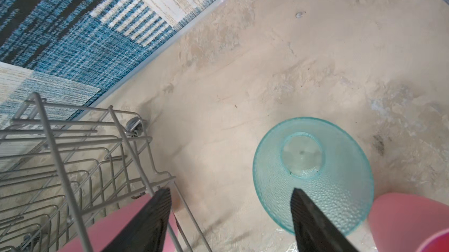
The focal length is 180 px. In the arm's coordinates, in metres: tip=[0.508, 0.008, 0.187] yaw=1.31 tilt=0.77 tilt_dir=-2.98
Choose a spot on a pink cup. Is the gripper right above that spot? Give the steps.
Pink cup: at (420, 230)
Where the gripper would land: (253, 181)
Gap right in the picture ≈ 0.109 m
Gap up in the picture ≈ -0.026 m
Picture right, in the arm's axes = (cos(yaw), sin(yaw)) = (cos(1.31), sin(1.31)) = (0.258, 0.966)
Picture up, in the arm's axes = (-sin(yaw), cos(yaw)) = (-0.966, 0.258)
Move = gap right × picture right + gap up × picture up = 0.109 × (0.258, 0.966) + (-0.026) × (-0.966, 0.258) = (0.053, 0.099) m
Goal = tip + move = (0.508, 0.008) + (0.053, 0.099) = (0.561, 0.107) m
Length of the move = √(0.053² + 0.099²) = 0.112 m
Lined up (within 0.02 m)? 0.112 ≥ 0.02, so no
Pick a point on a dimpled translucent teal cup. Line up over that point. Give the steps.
Dimpled translucent teal cup: at (308, 156)
Where the gripper would land: (253, 181)
Gap right in the picture ≈ 0.043 m
Gap up in the picture ≈ 0.019 m
Picture right, in the arm's axes = (cos(yaw), sin(yaw)) = (cos(1.31), sin(1.31)) = (0.258, 0.966)
Picture up, in the arm's axes = (-sin(yaw), cos(yaw)) = (-0.966, 0.258)
Move = gap right × picture right + gap up × picture up = 0.043 × (0.258, 0.966) + 0.019 × (-0.966, 0.258) = (-0.007, 0.046) m
Goal = tip + move = (0.508, 0.008) + (-0.007, 0.046) = (0.501, 0.054) m
Length of the move = √((-0.007)² + 0.046²) = 0.047 m
Already lined up (within 0.02 m)? 0.047 ≥ 0.02, so no
